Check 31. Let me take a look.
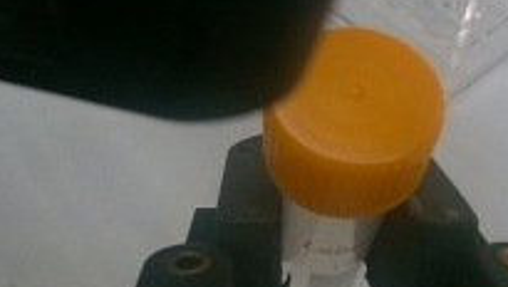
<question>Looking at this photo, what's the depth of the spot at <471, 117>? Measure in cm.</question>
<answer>23 cm</answer>
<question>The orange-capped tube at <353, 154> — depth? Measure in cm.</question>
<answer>6 cm</answer>
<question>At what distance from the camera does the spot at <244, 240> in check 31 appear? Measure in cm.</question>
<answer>8 cm</answer>
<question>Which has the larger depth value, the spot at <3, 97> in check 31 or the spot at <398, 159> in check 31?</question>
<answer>the spot at <3, 97> in check 31</answer>
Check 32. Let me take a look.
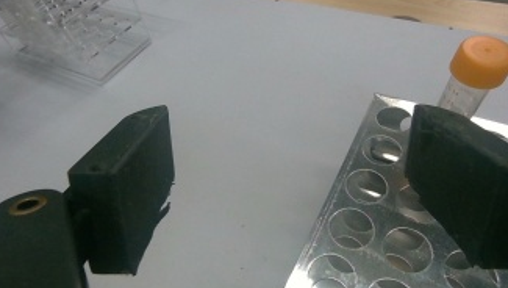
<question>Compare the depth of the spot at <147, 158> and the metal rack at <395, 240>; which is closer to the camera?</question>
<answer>the spot at <147, 158></answer>
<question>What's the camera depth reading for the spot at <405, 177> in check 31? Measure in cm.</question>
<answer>7 cm</answer>
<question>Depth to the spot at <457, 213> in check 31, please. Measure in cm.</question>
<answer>8 cm</answer>
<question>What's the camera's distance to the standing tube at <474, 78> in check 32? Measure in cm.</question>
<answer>13 cm</answer>
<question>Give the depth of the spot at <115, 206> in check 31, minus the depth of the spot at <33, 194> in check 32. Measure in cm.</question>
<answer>15 cm</answer>
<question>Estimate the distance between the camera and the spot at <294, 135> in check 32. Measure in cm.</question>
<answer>28 cm</answer>
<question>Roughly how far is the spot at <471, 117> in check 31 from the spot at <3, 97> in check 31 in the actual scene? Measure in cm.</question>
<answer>21 cm</answer>
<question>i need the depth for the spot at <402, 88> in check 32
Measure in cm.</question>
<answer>29 cm</answer>
